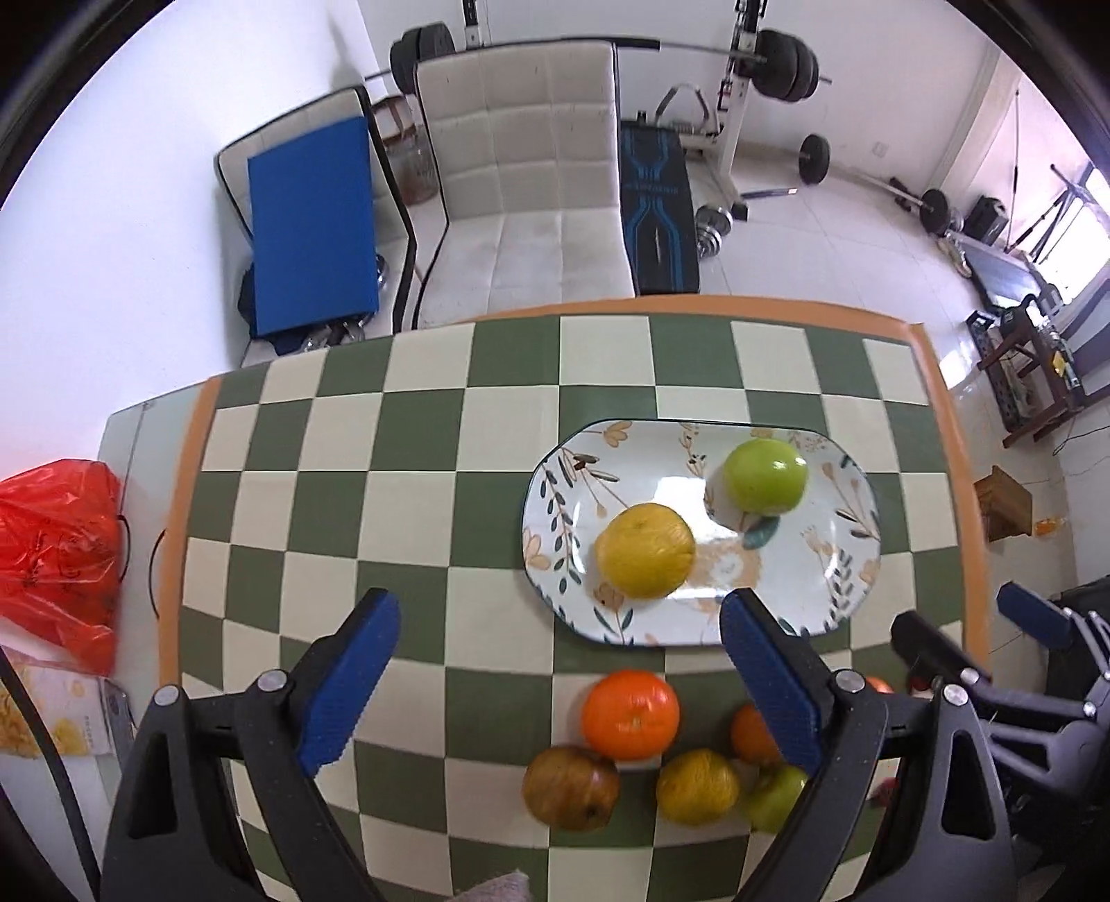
From the camera's view, the round green apple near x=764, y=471 is on which side of the brownish-gold pear-like fruit near x=572, y=787: left or right?
A) right
B) left
Answer:
A) right
If a report wrongly lists one of the pale oval patterned plate near x=811, y=562 or the round green apple as the smaller, which one does it list?
A) the pale oval patterned plate
B) the round green apple
Answer:
A) the pale oval patterned plate
If the pale oval patterned plate near x=811, y=562 were set centered on the yellow lemon-like fruit near x=645, y=552, would some of the yellow lemon-like fruit near x=645, y=552 still show around it when seen from above?
A) no
B) yes
Answer:
A) no
If this photo were mirrored horizontally, would the round green apple appear to the left or right of the brownish-gold pear-like fruit near x=572, y=787?
A) right
B) left
Answer:
B) left
